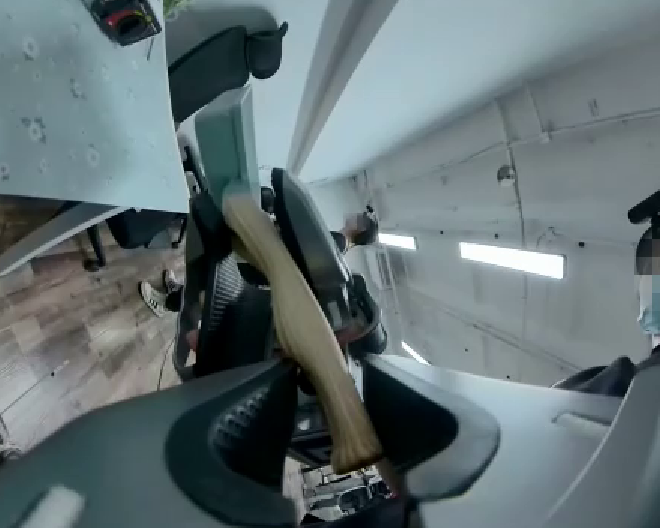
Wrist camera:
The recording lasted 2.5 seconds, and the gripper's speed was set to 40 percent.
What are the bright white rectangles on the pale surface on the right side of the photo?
They are ceiling lights that are switched on.
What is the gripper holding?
The gripper is holding a cleaver-like tool by its wooden handle.
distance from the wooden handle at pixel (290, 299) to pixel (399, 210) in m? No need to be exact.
~4.0m
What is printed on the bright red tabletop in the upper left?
The tabletop isn't red; it is a pale grey-blue with a small floral pattern.
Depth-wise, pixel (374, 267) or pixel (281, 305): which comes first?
pixel (281, 305)
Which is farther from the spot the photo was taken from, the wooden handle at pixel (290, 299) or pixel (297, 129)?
pixel (297, 129)
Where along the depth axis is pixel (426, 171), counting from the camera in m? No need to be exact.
~2.8m
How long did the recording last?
The recording lasted 2.5 seconds.
